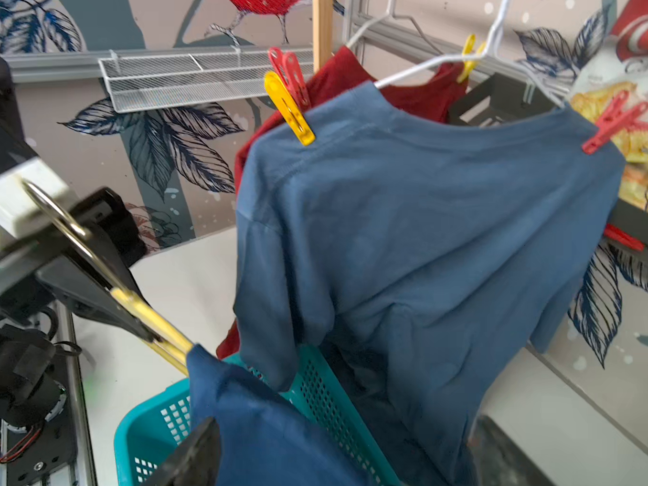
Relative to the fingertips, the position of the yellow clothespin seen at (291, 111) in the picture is higher.
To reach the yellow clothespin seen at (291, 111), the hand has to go left.
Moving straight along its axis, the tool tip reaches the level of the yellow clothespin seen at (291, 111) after 9 inches.
